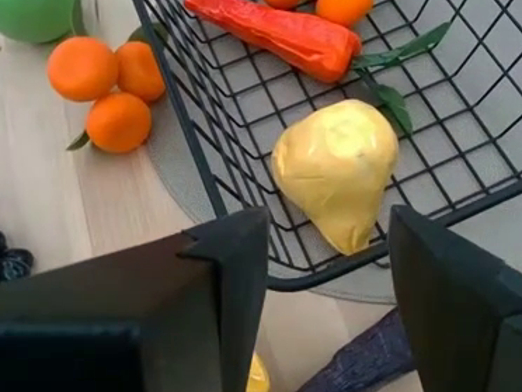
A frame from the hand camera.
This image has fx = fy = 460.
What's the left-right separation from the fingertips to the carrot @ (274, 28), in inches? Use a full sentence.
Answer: To be in line with the carrot @ (274, 28), the fingertips should slide 0.4 inches to the left.
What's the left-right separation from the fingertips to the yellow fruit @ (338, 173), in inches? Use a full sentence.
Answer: To be in line with the yellow fruit @ (338, 173), the fingertips should slide 0.9 inches to the right.
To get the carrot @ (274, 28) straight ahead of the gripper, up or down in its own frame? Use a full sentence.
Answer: In the gripper frame, the vertical direction toward the carrot @ (274, 28) is up.
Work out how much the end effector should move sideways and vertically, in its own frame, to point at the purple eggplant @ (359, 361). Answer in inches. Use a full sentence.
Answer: In the gripper's own frame, pointing the fingers straight at the purple eggplant @ (359, 361) calls for a shift of 1.4 inches to the right and 5.0 inches down.
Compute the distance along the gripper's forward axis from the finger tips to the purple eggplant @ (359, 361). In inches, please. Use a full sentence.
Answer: The fingertips would draw even with the purple eggplant @ (359, 361) after a forward move of 3.5 inches.
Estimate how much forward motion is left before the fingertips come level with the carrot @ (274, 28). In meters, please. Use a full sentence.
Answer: Only counting the approach direction, the carrot @ (274, 28) is forward of the fingertip plane by 0.245 meters.
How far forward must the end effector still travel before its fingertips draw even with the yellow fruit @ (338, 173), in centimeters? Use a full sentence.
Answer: Looking down the gripper's axis, the fingertips are behind the yellow fruit @ (338, 173) by 12.6 centimeters.
